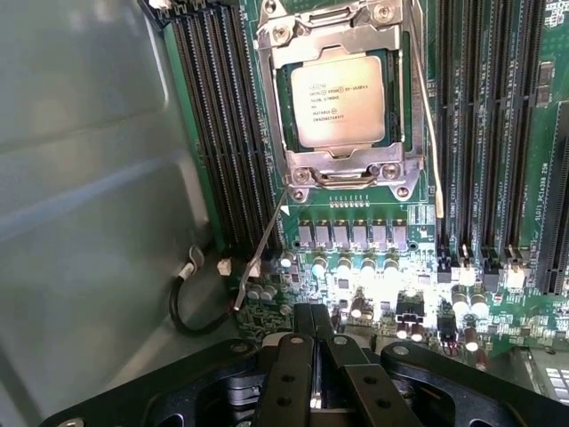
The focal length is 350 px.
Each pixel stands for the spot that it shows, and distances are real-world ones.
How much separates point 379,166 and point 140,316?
14.5 centimetres

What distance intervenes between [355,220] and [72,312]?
0.469 ft

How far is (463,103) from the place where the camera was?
0.153m

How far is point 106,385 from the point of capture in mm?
159

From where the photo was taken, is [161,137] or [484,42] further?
[161,137]

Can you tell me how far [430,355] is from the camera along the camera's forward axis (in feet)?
0.327

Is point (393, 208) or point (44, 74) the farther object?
point (393, 208)

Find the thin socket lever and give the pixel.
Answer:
[266, 234]

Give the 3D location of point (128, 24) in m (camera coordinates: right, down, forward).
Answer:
(-0.076, -0.094, 0.169)

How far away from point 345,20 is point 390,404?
0.150 m

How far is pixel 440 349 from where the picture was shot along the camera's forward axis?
0.685 ft

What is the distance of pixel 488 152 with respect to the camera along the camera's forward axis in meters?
0.159

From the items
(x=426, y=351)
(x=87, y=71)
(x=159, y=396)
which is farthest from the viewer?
(x=87, y=71)

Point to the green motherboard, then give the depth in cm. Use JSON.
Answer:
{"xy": [381, 239], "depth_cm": 19.0}

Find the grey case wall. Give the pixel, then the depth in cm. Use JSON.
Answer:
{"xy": [89, 178], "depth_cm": 14.9}

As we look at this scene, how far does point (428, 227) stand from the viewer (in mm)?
185

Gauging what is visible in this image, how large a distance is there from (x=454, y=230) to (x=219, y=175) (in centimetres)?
13.5

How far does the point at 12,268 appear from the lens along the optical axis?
12.1cm

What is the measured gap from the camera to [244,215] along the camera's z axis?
21.9 cm

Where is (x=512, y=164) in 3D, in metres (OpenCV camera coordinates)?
(0.104, -0.024, 0.157)

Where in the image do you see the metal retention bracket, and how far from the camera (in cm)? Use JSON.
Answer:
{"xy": [342, 169], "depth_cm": 18.0}

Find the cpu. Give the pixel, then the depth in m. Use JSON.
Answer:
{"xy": [338, 96], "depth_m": 0.165}
